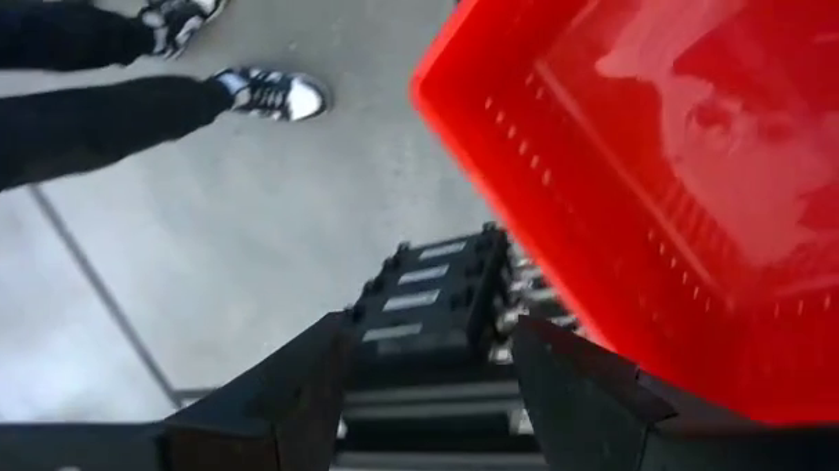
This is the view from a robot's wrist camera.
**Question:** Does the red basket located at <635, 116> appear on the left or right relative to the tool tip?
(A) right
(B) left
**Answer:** (A)

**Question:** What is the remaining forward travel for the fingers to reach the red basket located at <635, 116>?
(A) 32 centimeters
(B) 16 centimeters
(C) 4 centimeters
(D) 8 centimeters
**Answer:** (D)

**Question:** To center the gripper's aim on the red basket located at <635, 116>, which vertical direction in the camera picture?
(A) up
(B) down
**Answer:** (A)

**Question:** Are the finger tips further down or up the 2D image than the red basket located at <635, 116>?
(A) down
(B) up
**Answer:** (A)

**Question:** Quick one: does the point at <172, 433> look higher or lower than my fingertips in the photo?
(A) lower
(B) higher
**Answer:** (A)

